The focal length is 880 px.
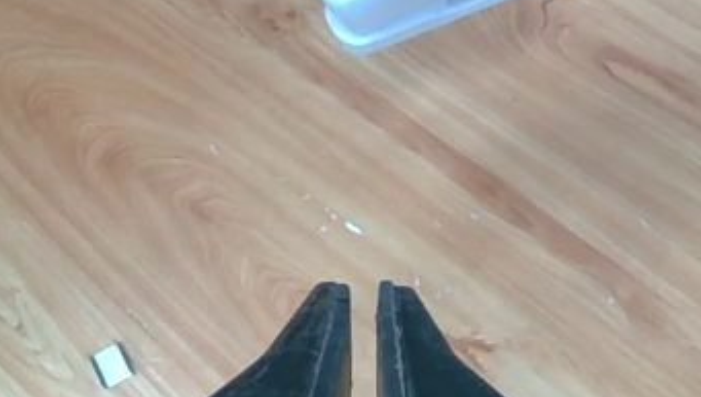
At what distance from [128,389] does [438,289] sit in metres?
0.138

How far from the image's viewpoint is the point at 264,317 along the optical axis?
1.248 ft

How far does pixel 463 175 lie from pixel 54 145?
0.197 m

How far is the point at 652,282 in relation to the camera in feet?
1.228

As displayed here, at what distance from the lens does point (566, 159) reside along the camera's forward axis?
0.404 meters

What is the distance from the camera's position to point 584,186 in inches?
15.65

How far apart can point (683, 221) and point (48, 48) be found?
1.055 ft

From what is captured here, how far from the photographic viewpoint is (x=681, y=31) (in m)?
0.431

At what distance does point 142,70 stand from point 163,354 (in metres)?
0.149

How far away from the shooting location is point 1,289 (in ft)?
1.298

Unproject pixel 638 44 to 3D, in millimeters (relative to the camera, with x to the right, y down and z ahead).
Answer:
(141, -75, 430)

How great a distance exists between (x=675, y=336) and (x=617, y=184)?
2.88 inches

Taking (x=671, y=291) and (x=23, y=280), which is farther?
(x=23, y=280)

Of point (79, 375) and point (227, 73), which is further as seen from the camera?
point (227, 73)

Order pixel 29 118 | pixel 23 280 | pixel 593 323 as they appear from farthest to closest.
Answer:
pixel 29 118 → pixel 23 280 → pixel 593 323

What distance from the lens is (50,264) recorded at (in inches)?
15.73

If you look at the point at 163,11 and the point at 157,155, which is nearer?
the point at 157,155

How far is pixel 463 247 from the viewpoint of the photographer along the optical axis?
0.388 m

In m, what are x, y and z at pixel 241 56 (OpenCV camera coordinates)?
(-0.055, -0.071, 0.444)

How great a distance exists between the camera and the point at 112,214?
40.9 centimetres

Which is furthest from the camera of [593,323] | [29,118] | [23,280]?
[29,118]

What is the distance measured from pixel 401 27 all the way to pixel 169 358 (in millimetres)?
169

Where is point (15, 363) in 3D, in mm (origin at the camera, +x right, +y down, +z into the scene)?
(-144, 71, 380)
